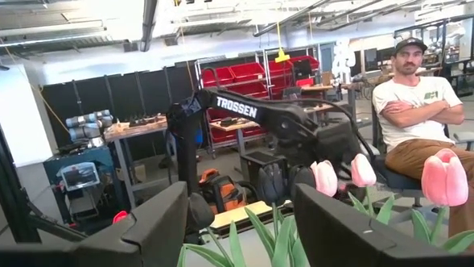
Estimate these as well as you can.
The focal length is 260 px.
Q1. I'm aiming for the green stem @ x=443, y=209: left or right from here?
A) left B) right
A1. B)

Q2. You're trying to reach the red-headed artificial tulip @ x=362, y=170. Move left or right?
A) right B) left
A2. A)

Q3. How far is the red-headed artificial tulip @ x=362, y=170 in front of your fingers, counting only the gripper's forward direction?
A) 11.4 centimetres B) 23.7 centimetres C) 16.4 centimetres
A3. B)

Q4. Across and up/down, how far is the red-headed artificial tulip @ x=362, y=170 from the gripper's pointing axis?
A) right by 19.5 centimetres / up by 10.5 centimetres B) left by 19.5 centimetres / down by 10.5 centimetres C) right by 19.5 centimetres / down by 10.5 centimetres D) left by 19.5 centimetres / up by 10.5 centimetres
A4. C)

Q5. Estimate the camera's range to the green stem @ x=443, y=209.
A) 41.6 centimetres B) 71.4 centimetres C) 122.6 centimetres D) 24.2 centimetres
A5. D)

